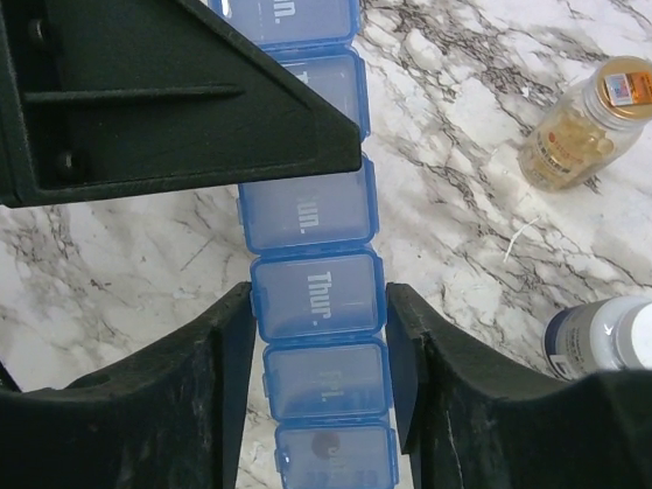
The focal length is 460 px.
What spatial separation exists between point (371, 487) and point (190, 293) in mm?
196

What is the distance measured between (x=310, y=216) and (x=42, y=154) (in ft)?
0.223

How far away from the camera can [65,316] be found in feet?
1.003

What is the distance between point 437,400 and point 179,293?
266mm

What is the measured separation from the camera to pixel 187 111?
11.8 centimetres

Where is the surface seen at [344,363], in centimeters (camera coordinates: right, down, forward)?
(0.6, 3.7, 14.2)

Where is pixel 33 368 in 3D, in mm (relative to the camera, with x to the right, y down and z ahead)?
(-187, 79, 299)

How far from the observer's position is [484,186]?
1.049 ft

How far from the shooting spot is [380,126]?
33.3 cm

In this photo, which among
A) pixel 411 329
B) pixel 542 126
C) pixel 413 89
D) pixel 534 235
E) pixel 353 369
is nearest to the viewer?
pixel 411 329

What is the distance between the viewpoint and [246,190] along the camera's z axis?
13.2cm

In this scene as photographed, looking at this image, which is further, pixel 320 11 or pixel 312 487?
pixel 312 487

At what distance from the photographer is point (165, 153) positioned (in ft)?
0.393

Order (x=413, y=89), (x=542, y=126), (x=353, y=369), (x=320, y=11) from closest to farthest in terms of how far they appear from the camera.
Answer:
(x=320, y=11) → (x=353, y=369) → (x=542, y=126) → (x=413, y=89)

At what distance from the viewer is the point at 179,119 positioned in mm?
118

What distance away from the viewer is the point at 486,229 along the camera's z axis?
0.312 meters

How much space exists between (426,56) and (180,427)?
0.340 metres

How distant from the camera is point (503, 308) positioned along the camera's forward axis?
11.78 inches

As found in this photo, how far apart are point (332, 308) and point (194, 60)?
7.8 centimetres

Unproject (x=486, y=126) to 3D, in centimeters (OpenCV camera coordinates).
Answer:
(11.8, -8.7, 33.1)

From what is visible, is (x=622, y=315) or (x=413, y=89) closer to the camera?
(x=622, y=315)

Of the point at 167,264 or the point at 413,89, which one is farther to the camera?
the point at 413,89

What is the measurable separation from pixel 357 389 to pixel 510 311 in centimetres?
19.1
